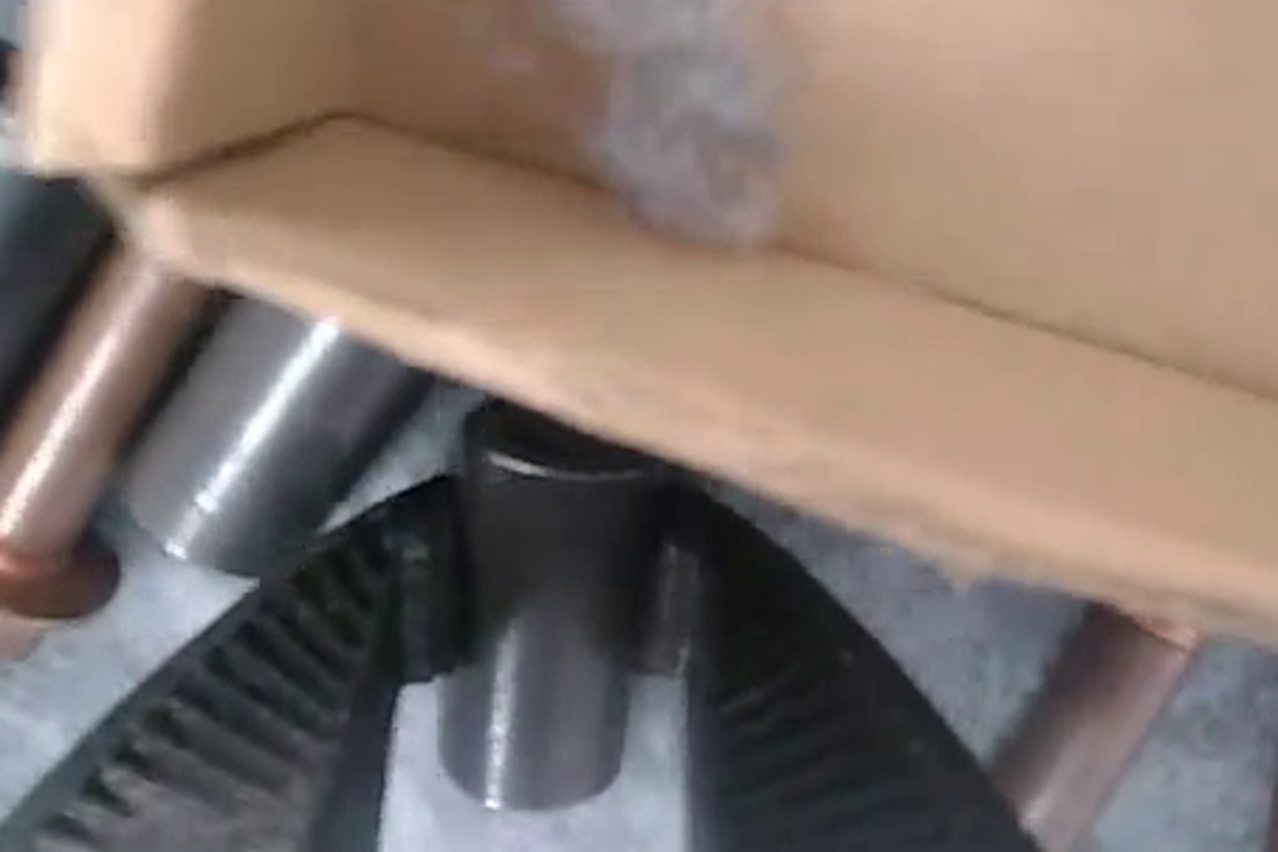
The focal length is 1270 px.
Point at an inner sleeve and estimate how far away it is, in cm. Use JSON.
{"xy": [269, 435], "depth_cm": 11.6}
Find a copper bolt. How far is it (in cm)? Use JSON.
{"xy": [35, 475], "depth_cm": 12.1}
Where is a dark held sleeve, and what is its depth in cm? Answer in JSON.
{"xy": [520, 692], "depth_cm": 11.6}
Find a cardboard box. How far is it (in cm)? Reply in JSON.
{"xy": [799, 354], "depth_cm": 9.0}
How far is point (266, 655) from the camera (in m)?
0.100
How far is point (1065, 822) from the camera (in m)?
0.129
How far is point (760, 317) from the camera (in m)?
0.095
